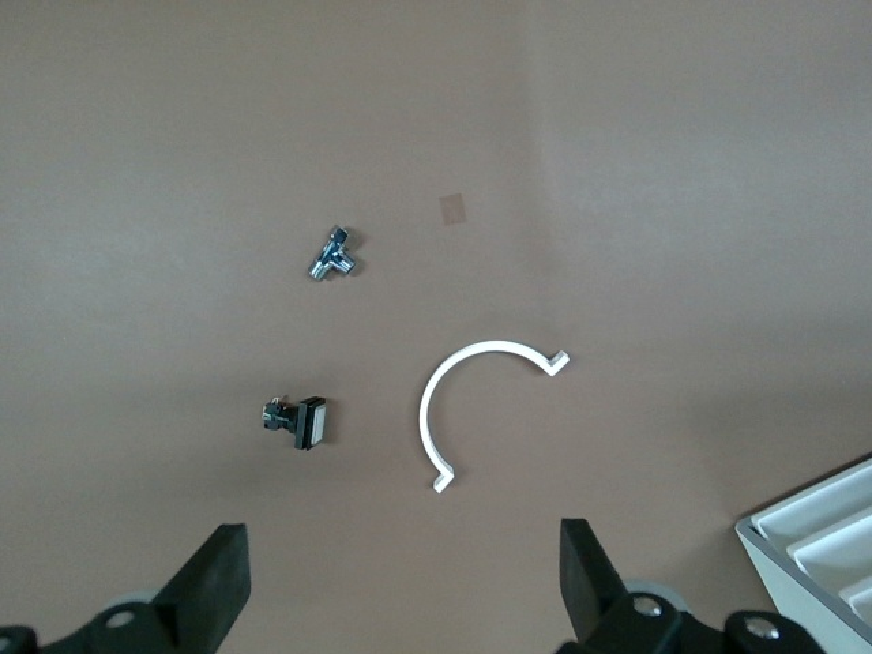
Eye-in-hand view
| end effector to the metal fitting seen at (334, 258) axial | 38.6 centimeters |
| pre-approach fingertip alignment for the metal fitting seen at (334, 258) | left: 9.8 centimeters, then up: 10.5 centimeters |
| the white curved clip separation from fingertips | 40.0 centimeters |
